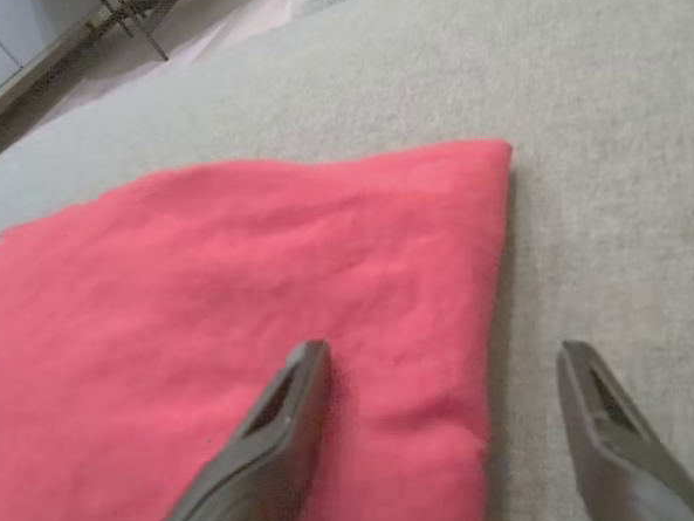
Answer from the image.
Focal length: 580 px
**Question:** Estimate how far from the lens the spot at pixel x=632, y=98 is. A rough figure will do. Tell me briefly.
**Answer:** The spot at pixel x=632, y=98 appears at a camera distance of 6in.

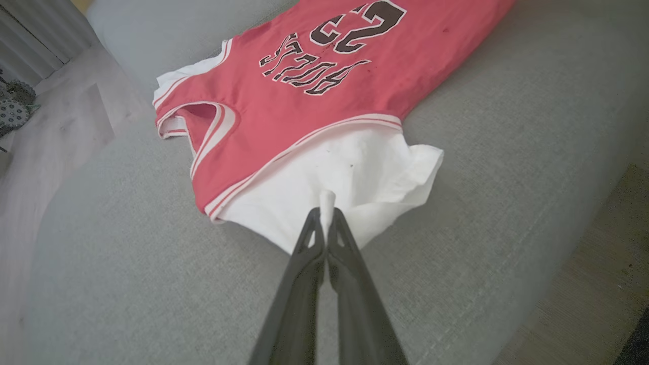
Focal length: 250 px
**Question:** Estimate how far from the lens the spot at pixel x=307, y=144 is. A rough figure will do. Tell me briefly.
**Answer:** The spot at pixel x=307, y=144 appears at a camera distance of 7in.

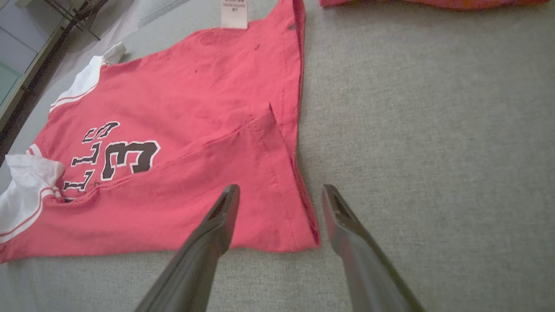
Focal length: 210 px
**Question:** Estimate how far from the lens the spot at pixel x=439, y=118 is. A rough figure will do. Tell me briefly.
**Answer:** The spot at pixel x=439, y=118 appears at a camera distance of 5in.

